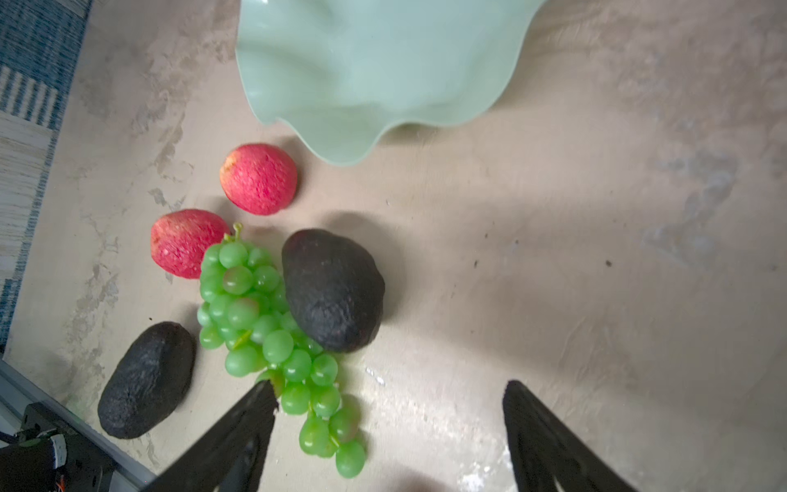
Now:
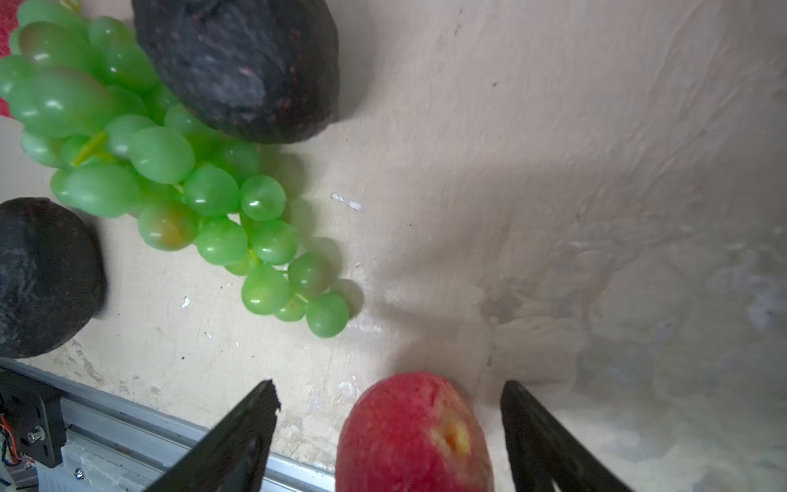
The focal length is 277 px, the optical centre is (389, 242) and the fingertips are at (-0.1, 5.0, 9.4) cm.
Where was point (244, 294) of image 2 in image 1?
[301, 438]
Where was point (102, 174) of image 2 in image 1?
[243, 353]
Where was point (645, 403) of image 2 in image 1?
out of view
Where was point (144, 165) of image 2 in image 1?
[269, 355]
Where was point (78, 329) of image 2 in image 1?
[162, 419]
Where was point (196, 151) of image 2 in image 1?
[295, 342]
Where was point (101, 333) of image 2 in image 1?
[171, 423]
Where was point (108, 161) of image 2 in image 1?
[246, 343]
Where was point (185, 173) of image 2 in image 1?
[287, 357]
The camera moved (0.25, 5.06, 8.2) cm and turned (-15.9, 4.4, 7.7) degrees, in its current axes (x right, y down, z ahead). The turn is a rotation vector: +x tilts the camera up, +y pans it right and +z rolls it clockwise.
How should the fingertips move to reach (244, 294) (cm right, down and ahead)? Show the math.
Same point in image 1: (301, 438)
Lens distortion: small
Without the rotation = (301, 438) rotated by (15.9, -4.4, -7.7) degrees = (311, 352)
Parallax in x = 311 - 244 = 67 px
Pixels from centre = 311 - 389 = -78 px
Depth = (focal length · move right - pixels from centre · move ahead) / parallax = (277 · 0.25 - (-78) · 8.2) / 67 = (69.25 - (-639.6)) / 67 = 708.85 / 67 = 10.6 cm
Right of the camera = (x - centre x) · depth / focal length = (244 - 389) · 10.6 / 277 = -5.5 cm
Down from the camera = (y - centre y) · depth / focal length = (294 - 242) · 10.6 / 277 = 2.0 cm
From the fingertips = (right, down, depth) - fingertips = (-5.5, 2.0, 10.6) - (-0.1, 5.0, 9.4) = (-5.4, -3.0, 1.2) cm
If I closed now, would that point be between the fingertips? no
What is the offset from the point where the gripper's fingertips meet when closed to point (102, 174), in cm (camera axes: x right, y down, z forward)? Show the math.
Same point in image 1: (243, 353)
Lens distortion: small
Without the rotation = (243, 353) rotated by (15.9, -4.4, -7.7) degrees = (238, 292)
Parallax in x = 238 - 102 = 136 px
Pixels from centre = 238 - 389 = -151 px
Depth = (focal length · move right - pixels from centre · move ahead) / parallax = (277 · 0.25 - (-151) · 8.2) / 136 = (69.25 - (-1238.2)) / 136 = 1307.45 / 136 = 9.6 cm
Right of the camera ≈ -10.0 cm
Down from the camera ≈ -2.2 cm
From the fingertips = (right, down, depth) - fingertips = (-10.0, -2.2, 9.6) - (-0.1, 5.0, 9.4) = (-9.9, -7.2, 0.2) cm
If I closed now, would that point be between the fingertips? no
